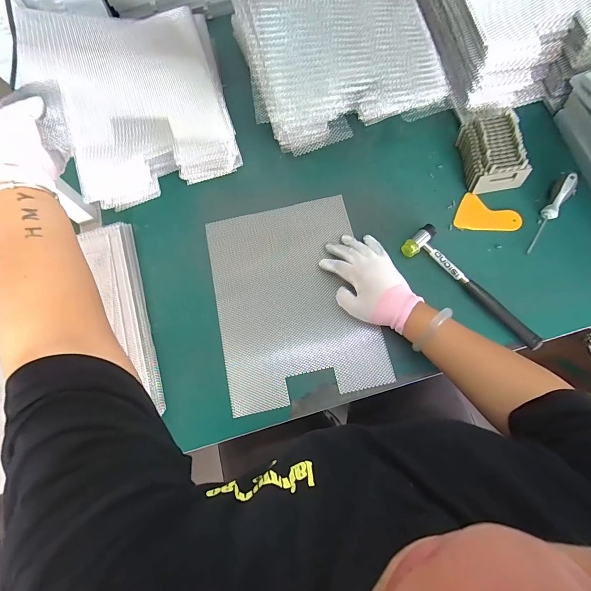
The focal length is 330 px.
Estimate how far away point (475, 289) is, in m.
0.508
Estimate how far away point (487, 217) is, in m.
0.556
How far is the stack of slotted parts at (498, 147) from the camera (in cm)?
57.2
